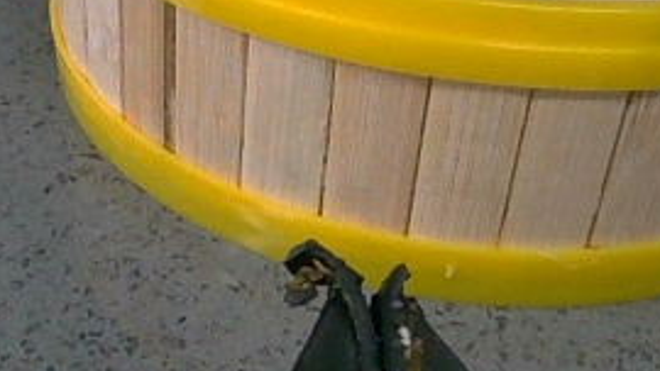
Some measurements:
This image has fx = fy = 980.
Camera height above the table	13.9 cm
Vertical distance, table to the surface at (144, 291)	0.0 cm
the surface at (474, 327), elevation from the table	0.0 cm
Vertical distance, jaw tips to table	6.4 cm
